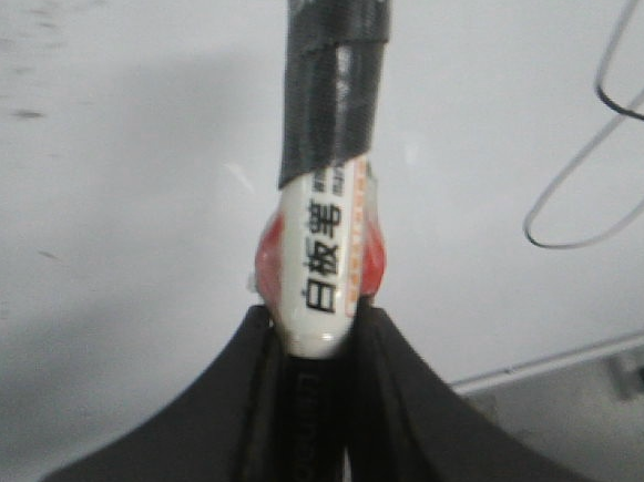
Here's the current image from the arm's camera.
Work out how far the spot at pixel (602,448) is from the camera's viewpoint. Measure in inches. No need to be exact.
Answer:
43 in
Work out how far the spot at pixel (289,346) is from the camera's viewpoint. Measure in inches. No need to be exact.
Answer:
4 in
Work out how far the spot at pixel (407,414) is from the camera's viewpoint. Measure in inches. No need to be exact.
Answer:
3 in
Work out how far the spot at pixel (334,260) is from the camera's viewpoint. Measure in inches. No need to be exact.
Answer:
4 in
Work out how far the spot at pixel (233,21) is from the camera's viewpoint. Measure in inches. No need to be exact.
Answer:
6 in
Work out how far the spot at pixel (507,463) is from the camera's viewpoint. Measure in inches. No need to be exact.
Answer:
3 in
